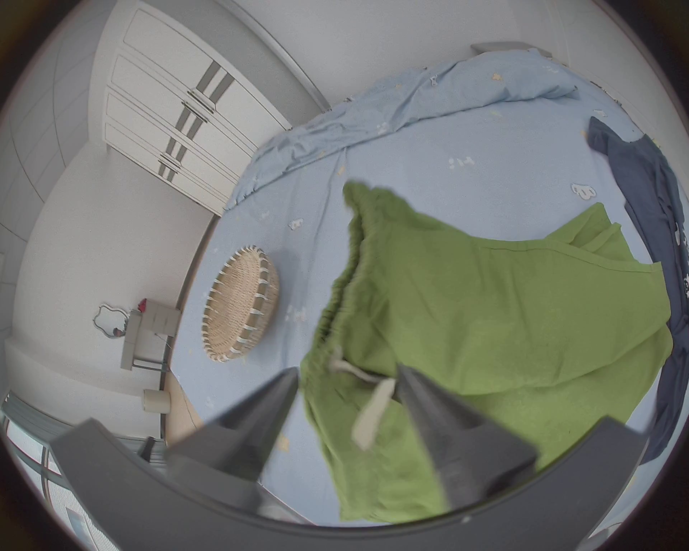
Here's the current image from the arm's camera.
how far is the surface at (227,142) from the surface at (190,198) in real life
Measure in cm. around 113 centimeters
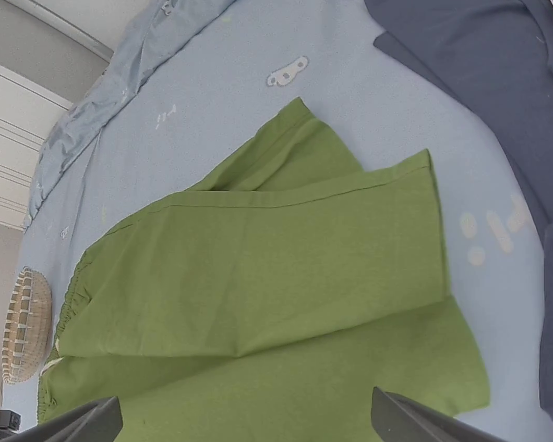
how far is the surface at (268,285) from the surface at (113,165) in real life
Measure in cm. around 46 centimeters
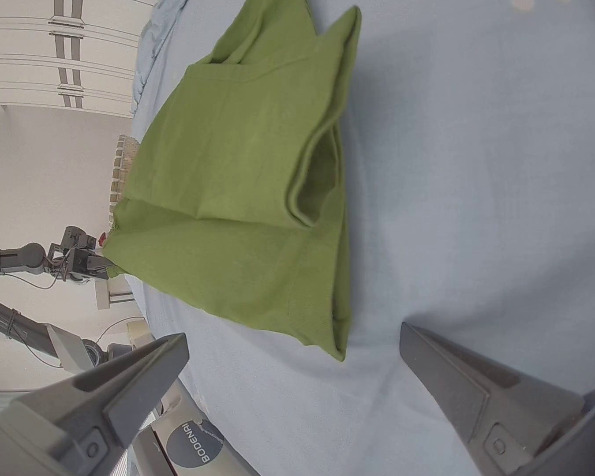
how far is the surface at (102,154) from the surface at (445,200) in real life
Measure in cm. around 290 centimeters
